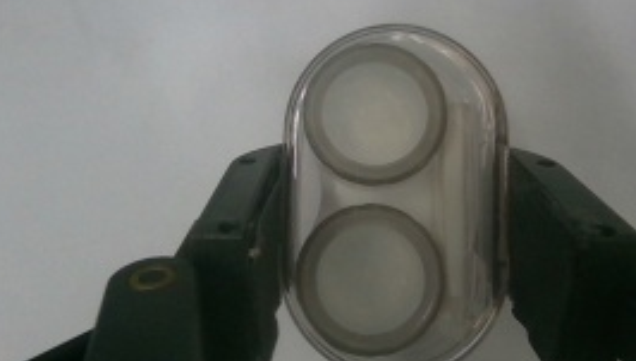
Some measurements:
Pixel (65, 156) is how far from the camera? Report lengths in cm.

The camera is 17.3 cm from pixel (65, 156).

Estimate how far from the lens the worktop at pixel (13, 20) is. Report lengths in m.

Around 0.180 m.

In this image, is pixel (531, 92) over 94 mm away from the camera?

yes

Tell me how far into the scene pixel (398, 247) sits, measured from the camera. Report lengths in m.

It's roughly 0.077 m from the lens.

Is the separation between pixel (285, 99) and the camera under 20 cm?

yes

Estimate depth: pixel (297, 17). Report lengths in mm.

170 mm from the camera.

